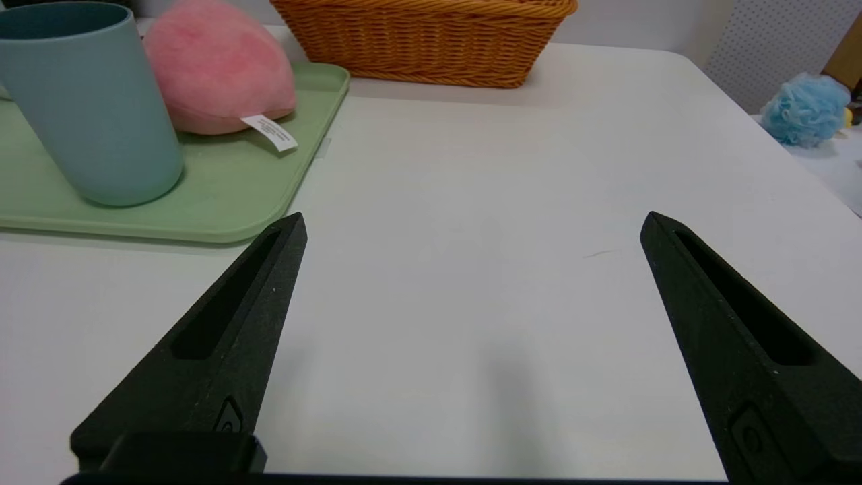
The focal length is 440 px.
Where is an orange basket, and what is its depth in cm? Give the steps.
Pixel: (468, 42)
Opposite edges: (300, 43), (546, 43)
Apparent size = 546 − 300 = 246 px
Real size ≈ 23.9 cm
Depth = focal length × real size ÷ apparent size = 440 × 23.9 ÷ 246 = 42.7 cm
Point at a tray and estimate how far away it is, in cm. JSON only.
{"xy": [231, 194], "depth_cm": 29.7}
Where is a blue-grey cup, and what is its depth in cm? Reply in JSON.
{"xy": [76, 73], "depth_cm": 21.8}
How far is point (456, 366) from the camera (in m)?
0.207
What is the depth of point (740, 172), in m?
0.348
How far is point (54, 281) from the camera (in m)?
0.235
